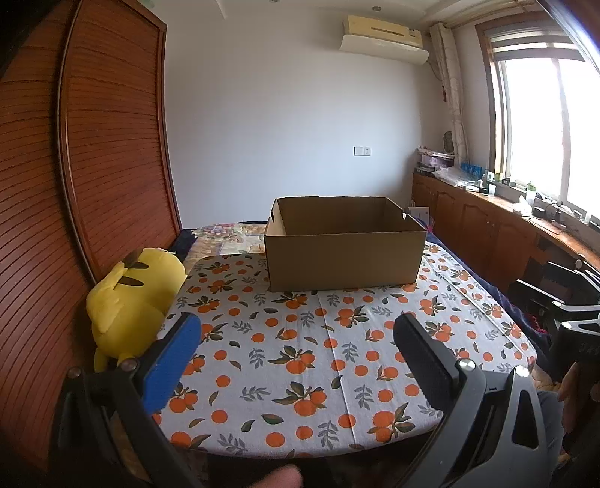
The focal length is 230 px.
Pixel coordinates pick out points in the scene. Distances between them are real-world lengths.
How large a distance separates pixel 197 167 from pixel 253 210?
2.335 ft

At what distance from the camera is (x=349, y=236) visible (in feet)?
1.257

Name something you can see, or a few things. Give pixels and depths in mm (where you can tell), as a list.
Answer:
- open brown cardboard box (343, 255): 403 mm
- orange-fruit cloth (300, 357): 307 mm
- wooden cabinet (499, 233)
- yellow plush toy (131, 304): 485 mm
- wooden louvered wardrobe (75, 188)

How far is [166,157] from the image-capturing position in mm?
1025

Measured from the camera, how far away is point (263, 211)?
224.2 cm

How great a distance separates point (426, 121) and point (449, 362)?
8.612 ft

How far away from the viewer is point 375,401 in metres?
0.232

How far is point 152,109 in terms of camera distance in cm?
82.0

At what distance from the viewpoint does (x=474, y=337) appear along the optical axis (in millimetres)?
290

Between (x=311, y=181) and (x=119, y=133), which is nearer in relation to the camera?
(x=119, y=133)

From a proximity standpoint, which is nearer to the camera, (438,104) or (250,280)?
(250,280)

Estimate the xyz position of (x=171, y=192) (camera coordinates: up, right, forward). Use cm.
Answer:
(31.5, -70.3, 111.1)

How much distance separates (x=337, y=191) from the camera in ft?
7.214

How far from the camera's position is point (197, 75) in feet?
5.065

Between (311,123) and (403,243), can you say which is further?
(311,123)

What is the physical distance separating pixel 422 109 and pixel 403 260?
2.311 m

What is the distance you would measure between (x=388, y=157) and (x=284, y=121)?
1084 mm

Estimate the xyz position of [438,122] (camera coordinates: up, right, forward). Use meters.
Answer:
(1.375, 1.516, 1.871)
